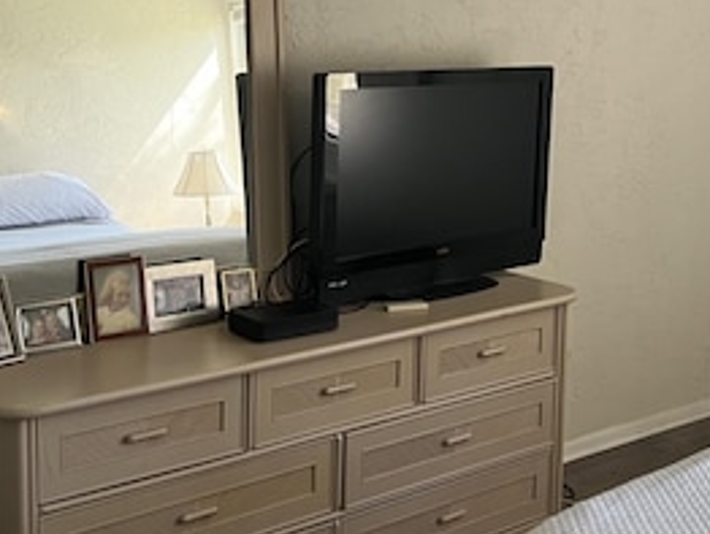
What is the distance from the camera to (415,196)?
3372 mm

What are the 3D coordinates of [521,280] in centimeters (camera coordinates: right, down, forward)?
(51, 4, 367)

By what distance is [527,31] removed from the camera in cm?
382

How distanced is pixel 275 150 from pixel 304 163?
0.10 m

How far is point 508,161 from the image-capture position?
359cm

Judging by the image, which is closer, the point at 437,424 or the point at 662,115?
the point at 437,424

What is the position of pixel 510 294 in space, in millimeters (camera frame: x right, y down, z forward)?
(454, 77, 3505)

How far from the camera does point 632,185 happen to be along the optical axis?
14.0 ft

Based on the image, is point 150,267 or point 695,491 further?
point 150,267

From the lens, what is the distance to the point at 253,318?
301 cm

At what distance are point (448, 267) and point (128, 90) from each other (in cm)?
105

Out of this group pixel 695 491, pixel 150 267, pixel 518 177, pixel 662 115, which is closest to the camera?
pixel 695 491

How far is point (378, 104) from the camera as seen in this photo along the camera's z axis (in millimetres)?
3229

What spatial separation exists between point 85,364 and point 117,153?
0.55 metres

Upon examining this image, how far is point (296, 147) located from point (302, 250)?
28 centimetres

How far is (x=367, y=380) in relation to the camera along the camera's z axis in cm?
313

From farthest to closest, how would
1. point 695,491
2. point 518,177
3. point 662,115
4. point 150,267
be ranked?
point 662,115
point 518,177
point 150,267
point 695,491

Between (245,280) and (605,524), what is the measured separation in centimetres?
140

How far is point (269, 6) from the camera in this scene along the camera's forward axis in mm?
3169

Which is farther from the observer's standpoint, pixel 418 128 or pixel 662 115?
pixel 662 115

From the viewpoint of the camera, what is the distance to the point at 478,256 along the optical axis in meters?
3.57

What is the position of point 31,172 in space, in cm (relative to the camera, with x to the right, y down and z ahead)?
(-76, -23, 291)

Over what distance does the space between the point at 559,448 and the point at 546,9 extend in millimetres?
1389
